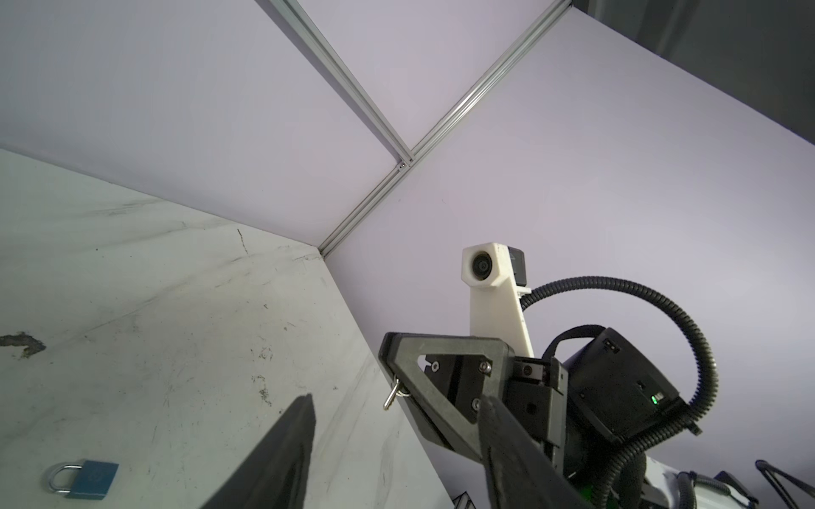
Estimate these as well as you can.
need to line the fingers up with the blue padlock, which way, left or right?
(A) right
(B) left
B

up or down in the picture so the gripper points at the blue padlock
(A) up
(B) down
B

